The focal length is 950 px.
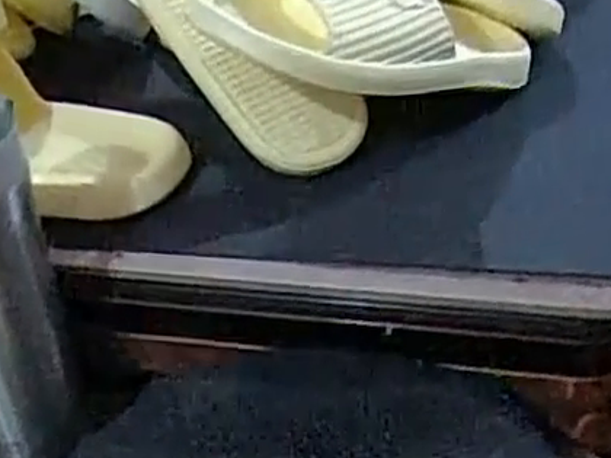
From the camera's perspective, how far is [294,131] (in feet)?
1.85

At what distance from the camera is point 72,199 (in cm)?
56.5

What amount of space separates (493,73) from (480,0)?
76mm

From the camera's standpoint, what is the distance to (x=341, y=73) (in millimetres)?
493

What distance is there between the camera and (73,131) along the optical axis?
629 millimetres

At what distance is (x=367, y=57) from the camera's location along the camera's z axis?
1.637 feet

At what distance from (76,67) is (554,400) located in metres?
0.43

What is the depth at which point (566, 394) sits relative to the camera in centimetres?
51.5

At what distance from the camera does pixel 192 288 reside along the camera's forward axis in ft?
1.80

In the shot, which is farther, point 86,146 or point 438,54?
point 86,146

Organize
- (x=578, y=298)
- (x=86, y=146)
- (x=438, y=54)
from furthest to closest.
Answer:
(x=86, y=146)
(x=438, y=54)
(x=578, y=298)

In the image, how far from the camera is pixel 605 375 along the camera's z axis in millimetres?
505

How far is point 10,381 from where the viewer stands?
1.743 feet

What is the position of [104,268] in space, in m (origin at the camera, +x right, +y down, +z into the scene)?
(-0.115, 0.022, 0.555)

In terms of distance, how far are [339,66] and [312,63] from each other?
1.5 cm

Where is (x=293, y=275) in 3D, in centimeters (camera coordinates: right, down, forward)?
(-0.6, 2.5, 52.4)

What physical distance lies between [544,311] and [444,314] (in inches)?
2.04

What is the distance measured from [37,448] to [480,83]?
0.33 metres

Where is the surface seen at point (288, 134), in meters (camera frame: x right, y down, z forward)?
(-0.010, -0.056, 0.564)

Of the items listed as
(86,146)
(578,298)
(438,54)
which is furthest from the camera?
(86,146)

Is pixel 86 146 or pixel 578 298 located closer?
pixel 578 298

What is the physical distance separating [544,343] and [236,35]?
227mm
